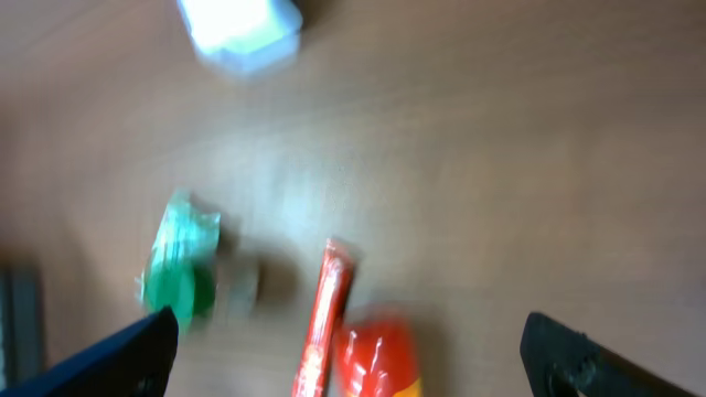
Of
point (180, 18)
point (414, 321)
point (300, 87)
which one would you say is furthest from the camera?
point (180, 18)

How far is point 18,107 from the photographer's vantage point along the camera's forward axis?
2.013 ft

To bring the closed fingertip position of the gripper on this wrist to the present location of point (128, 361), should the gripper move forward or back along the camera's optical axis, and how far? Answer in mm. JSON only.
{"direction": "back", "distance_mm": 21}

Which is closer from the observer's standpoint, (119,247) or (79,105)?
(119,247)

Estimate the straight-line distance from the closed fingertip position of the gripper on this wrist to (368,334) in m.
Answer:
0.188

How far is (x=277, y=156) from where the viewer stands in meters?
0.366

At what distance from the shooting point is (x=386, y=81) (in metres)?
0.319

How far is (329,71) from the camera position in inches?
13.57

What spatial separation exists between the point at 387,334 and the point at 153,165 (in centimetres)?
36.0

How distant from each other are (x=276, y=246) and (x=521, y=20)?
291mm

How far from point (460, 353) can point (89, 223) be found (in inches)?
20.36

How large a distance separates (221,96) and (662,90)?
0.394m

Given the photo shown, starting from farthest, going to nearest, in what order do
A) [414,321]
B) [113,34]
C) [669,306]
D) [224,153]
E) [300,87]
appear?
1. [113,34]
2. [224,153]
3. [300,87]
4. [414,321]
5. [669,306]

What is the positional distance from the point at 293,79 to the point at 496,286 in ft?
0.877

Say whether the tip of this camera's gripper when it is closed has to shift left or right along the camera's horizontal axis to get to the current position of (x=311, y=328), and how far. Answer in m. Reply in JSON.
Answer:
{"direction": "left", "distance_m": 0.034}

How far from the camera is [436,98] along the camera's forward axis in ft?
0.978

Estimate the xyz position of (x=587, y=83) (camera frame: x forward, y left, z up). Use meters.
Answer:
(0.252, -0.169, 0.081)

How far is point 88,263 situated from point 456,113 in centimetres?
52.8

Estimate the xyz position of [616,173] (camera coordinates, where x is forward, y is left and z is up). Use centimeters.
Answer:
(24.2, -18.2, 1.6)

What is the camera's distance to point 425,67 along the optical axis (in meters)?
0.303

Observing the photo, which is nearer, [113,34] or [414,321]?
[414,321]

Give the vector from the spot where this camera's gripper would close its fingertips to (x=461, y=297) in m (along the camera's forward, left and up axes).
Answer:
(0.186, -0.088, -0.044)

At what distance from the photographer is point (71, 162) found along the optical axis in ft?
1.753

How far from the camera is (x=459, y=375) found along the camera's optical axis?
278 mm

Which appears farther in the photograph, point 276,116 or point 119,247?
point 119,247

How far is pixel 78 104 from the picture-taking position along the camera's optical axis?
21.00 inches

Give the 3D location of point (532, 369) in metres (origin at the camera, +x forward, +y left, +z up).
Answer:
(0.090, -0.046, -0.044)
